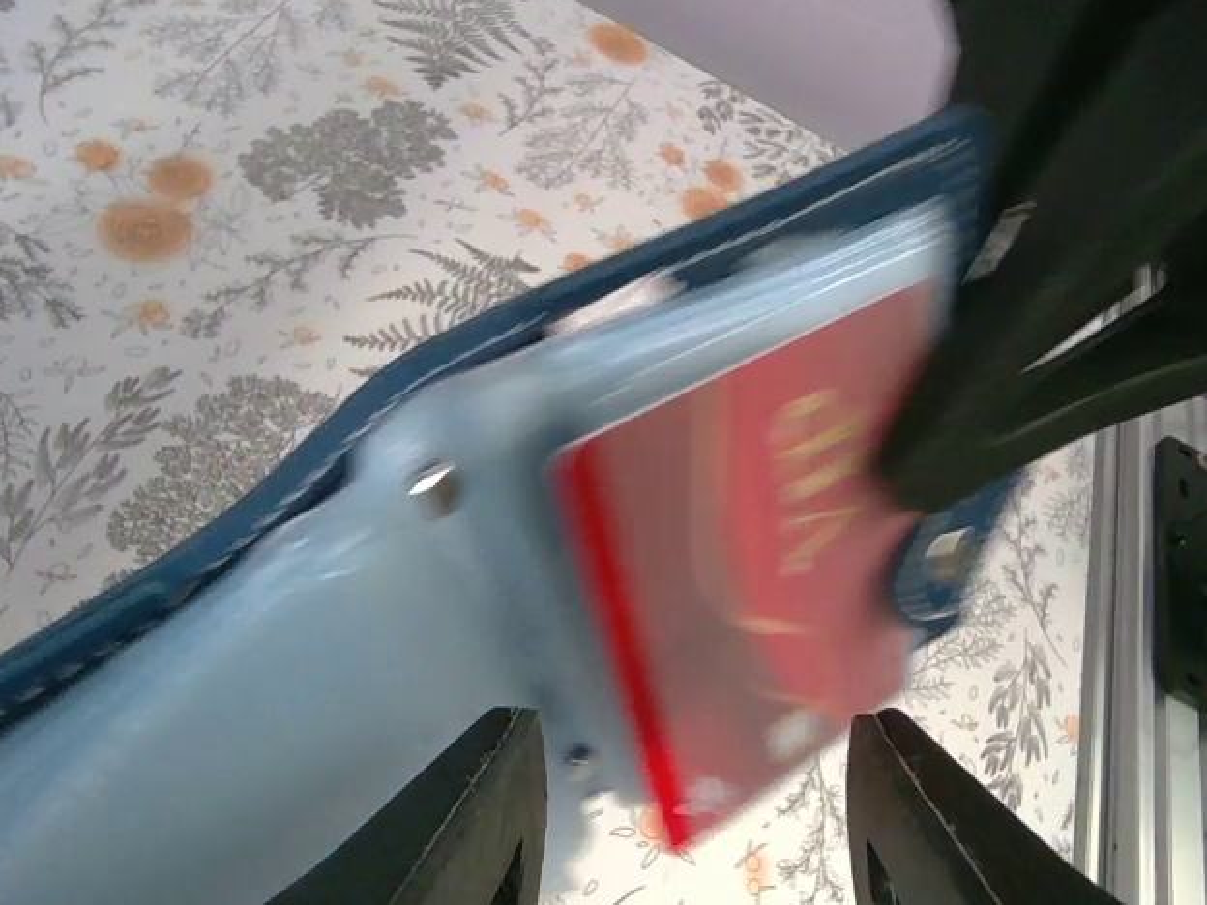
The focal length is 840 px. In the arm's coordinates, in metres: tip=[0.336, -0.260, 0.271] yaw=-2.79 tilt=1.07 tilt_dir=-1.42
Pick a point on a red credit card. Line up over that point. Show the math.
Red credit card: pixel (734, 523)
Spot straight below the gripper: (633, 808)
Offset right in the picture ≈ 0.002 m
Offset up in the picture ≈ 0.026 m
Picture right, in the arm's axes = (cos(yaw), sin(yaw)) = (cos(-2.79), sin(-2.79)) = (-0.939, -0.344)
Picture up, in the arm's axes = (-sin(yaw), cos(yaw)) = (0.344, -0.939)
Move = offset right * picture right + offset up * picture up = 0.002 * (-0.939, -0.344) + 0.026 * (0.344, -0.939) = (0.007, -0.025) m
New position = tip + move = (0.336, -0.260) + (0.007, -0.025) = (0.343, -0.285) m
Distance to move = sqrt(0.007^2 + (-0.025)^2) = 0.026 m
Lined up to begin with (within 0.02 m)? 0.026 >= 0.02, so no
